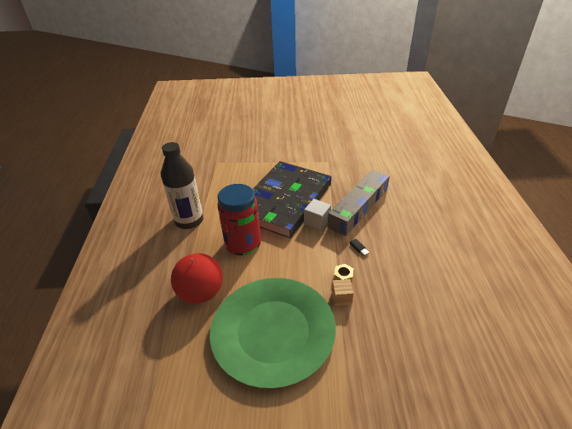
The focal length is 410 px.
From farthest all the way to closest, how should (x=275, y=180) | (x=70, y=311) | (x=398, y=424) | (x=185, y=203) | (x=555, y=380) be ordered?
(x=275, y=180) > (x=185, y=203) > (x=70, y=311) > (x=555, y=380) > (x=398, y=424)

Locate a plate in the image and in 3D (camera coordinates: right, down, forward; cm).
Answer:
(272,333), at (-2.1, 18.6, 64.3)

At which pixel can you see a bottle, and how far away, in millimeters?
(180, 188), 767 millimeters

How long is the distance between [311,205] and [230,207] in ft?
0.617

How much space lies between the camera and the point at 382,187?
871 millimetres

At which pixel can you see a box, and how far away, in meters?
(357, 203), 0.817 meters

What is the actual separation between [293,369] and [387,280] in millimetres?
239

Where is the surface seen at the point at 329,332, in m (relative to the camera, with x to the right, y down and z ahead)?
(0.068, 0.182, 0.630)

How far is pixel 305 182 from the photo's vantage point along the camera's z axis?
0.898m

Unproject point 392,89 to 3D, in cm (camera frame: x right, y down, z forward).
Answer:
(33.9, -39.6, 128.7)

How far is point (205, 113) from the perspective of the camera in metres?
1.199

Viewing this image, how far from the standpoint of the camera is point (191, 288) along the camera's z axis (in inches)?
25.48

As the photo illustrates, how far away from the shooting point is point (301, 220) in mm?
829

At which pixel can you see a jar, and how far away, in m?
(239,219), 0.707 m

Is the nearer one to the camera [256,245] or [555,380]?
[555,380]

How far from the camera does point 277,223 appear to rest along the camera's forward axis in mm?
802

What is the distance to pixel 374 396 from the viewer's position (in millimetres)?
568

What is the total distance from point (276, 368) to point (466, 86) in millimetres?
2094

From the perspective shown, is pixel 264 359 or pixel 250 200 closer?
pixel 264 359

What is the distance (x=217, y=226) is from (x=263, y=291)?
20.2 cm

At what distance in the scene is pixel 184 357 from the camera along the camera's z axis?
0.622m
